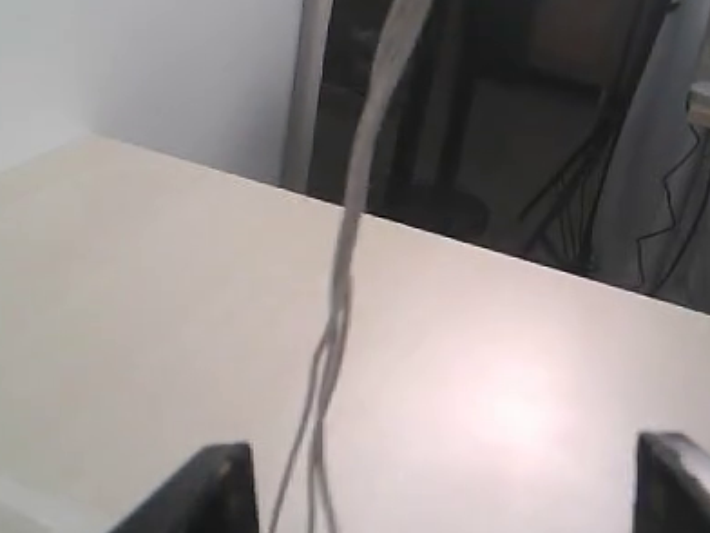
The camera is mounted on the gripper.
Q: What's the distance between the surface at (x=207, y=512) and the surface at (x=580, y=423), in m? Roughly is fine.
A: Roughly 0.54 meters.
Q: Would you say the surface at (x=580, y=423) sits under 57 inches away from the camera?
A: Yes.
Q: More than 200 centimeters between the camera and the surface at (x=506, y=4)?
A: Yes.
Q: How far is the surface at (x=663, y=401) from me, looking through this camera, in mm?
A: Roughly 646 millimeters.
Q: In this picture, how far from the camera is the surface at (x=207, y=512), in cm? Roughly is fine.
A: Roughly 10 centimeters.
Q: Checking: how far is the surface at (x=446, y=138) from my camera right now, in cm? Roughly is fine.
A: Roughly 274 centimeters.
